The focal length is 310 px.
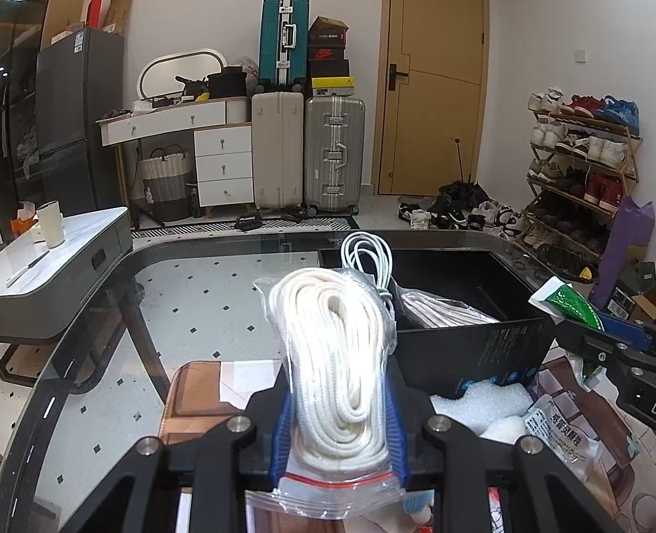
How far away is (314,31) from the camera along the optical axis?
1482mm

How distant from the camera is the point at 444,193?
6.981 ft

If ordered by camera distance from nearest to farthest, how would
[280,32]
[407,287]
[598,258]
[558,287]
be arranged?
[558,287] → [407,287] → [598,258] → [280,32]

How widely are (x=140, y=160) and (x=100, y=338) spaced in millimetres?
2064

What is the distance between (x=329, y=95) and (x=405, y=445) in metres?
1.880

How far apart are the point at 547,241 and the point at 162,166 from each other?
7.653 ft

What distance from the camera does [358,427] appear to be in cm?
9.8

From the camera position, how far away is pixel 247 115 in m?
1.582

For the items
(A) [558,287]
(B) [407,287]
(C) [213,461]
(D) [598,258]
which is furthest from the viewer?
(D) [598,258]

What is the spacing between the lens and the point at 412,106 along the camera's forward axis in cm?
204.6

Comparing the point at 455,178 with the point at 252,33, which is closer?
the point at 252,33

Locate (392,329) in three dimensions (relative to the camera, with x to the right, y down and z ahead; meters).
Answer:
(0.027, 0.026, 0.124)

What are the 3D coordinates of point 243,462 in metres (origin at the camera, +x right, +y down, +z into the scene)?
(-0.022, 0.049, 0.064)

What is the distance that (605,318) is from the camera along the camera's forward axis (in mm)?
140

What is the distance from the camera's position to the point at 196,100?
57.65 inches

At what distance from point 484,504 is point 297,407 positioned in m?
0.070

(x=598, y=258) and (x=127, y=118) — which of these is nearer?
(x=598, y=258)

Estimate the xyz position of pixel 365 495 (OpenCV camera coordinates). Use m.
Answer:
(0.013, 0.082, 0.088)

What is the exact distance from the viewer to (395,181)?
2.327 meters

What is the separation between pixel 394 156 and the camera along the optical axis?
2.231m

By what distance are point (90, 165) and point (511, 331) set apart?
2141 millimetres

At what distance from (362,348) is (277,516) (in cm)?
11.4

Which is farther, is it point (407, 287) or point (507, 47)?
point (507, 47)
